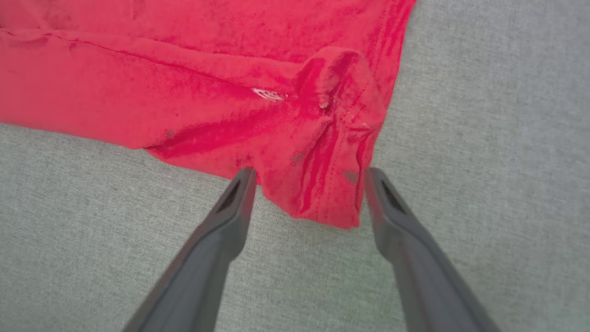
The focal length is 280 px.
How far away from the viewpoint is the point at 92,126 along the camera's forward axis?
166 mm

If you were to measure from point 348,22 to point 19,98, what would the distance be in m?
0.21

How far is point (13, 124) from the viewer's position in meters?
0.17

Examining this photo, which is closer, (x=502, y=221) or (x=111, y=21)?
(x=502, y=221)

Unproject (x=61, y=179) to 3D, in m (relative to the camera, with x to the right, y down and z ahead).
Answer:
(-0.145, 0.008, 0.172)

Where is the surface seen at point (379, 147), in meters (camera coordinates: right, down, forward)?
(0.048, -0.011, 0.156)

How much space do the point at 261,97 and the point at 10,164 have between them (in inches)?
6.75

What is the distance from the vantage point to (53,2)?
7.30 inches

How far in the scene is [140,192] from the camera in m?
0.17

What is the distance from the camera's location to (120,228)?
0.543 feet

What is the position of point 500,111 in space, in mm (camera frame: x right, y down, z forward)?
(122, -33, 156)

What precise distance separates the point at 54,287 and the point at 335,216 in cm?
17.8

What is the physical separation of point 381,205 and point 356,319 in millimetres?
95

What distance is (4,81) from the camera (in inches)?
6.87

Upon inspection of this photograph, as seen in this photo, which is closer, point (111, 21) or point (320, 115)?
point (320, 115)

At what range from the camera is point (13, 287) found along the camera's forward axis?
0.567 feet

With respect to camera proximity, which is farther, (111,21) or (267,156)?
(111,21)

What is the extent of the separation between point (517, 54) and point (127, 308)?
0.926 feet

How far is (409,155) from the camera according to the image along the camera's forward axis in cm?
15.5

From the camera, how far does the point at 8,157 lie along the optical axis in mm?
177

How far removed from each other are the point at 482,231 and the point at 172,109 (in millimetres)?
189
